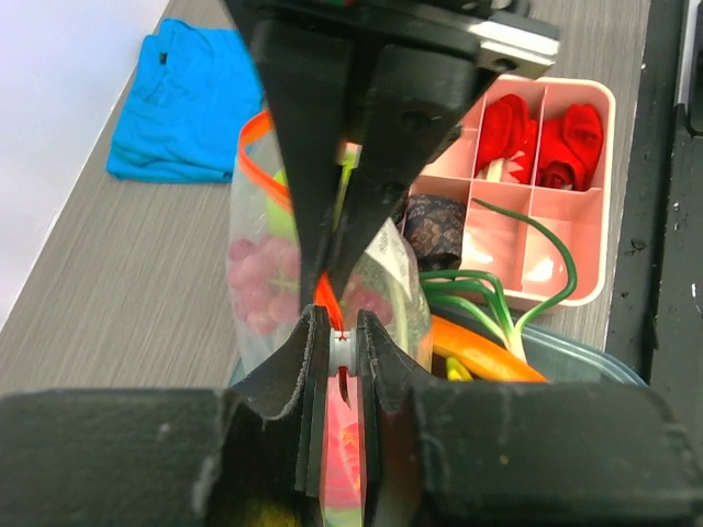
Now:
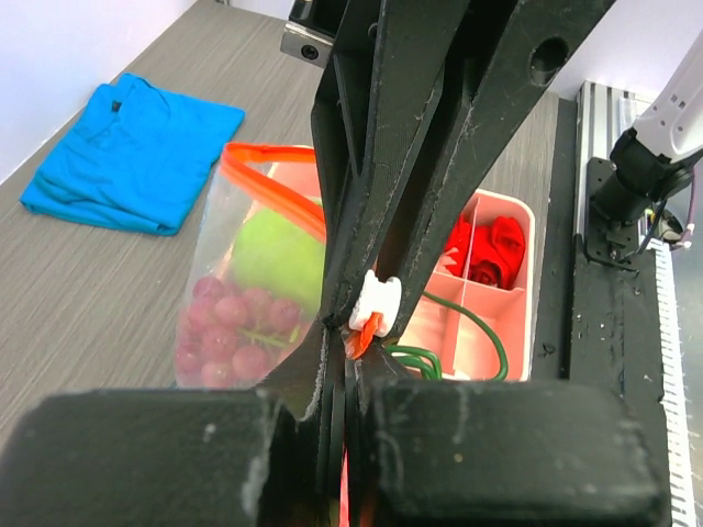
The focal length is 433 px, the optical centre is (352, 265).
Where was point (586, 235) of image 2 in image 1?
[690, 104]
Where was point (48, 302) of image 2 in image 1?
[149, 258]
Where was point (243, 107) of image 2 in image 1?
hidden
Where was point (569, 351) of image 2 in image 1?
[662, 246]
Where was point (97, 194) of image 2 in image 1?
[165, 153]
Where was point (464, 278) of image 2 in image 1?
[531, 184]
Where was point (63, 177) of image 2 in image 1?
[133, 142]
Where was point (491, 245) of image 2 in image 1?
[563, 141]
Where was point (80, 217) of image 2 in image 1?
[157, 177]
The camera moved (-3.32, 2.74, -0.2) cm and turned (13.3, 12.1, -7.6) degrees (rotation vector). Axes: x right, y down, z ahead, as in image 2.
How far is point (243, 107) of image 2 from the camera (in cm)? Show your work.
Match in image 1: hidden, so can't triangulate
Depth ~ 67.1 cm
